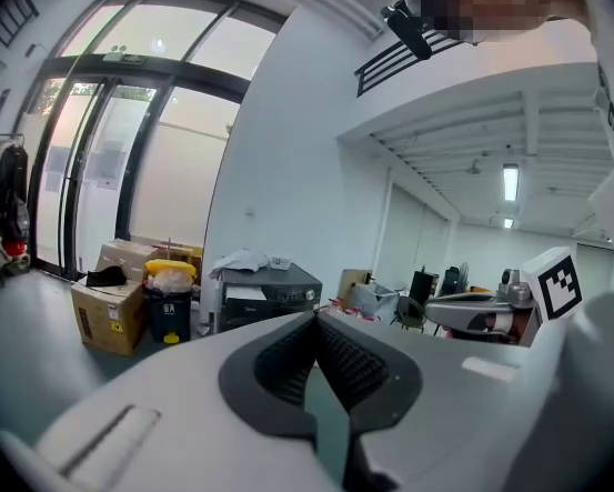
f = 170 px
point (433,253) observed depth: 152.1 in.
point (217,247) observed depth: 57.6 in.
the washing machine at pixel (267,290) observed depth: 33.4 in.
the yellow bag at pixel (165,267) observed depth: 41.0 in.
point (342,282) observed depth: 87.5 in.
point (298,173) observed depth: 66.2 in.
